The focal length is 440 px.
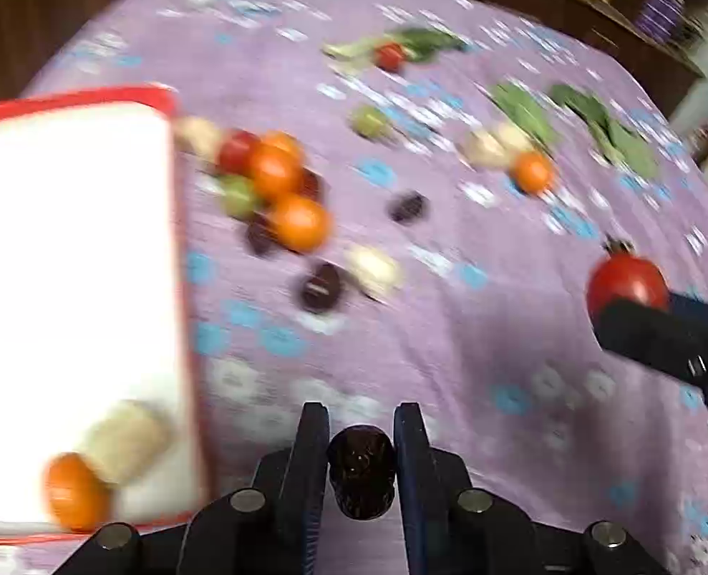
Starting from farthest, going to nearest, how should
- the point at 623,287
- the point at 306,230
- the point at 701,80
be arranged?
the point at 701,80, the point at 306,230, the point at 623,287

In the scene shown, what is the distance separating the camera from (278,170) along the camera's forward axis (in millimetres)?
251

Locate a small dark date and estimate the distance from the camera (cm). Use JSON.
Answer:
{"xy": [361, 472], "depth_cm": 10.6}

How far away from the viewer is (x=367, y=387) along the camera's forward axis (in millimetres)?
234

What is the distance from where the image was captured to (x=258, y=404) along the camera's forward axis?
0.22 m

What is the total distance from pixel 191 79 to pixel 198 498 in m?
0.35

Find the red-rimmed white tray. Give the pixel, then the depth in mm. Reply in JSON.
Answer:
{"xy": [24, 278], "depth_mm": 211}

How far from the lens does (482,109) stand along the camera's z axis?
1.375 feet

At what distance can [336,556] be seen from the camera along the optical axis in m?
0.18

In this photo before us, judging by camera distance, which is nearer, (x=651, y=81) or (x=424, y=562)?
(x=424, y=562)

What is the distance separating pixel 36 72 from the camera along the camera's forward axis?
110.0cm

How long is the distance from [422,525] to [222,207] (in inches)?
9.47

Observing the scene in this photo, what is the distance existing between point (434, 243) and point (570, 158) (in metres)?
0.23

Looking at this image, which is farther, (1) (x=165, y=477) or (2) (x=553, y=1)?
(2) (x=553, y=1)

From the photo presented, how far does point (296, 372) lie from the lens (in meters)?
0.23

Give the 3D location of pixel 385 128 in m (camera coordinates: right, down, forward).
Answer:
(0.025, -0.129, 0.341)

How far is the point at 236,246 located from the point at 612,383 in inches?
10.68

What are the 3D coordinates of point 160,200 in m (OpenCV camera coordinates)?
(-0.127, -0.058, 0.268)

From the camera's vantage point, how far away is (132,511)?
6.56 inches
